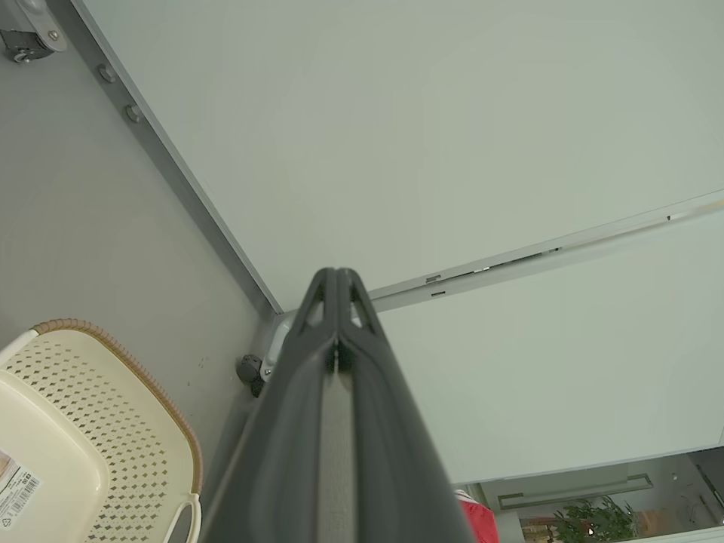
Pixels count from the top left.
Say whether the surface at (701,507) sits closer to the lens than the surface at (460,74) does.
no

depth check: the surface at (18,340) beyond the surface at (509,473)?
no

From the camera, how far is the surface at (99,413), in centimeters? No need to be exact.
about 46 cm

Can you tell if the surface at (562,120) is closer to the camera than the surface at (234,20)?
no

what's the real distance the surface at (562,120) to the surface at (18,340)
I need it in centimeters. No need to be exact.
about 86 cm

